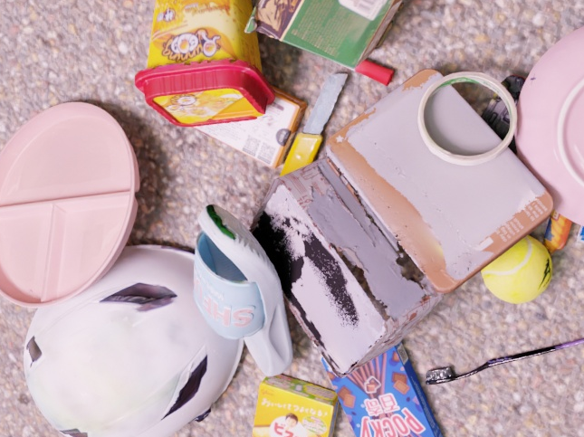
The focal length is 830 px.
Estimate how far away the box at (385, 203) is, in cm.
76.4
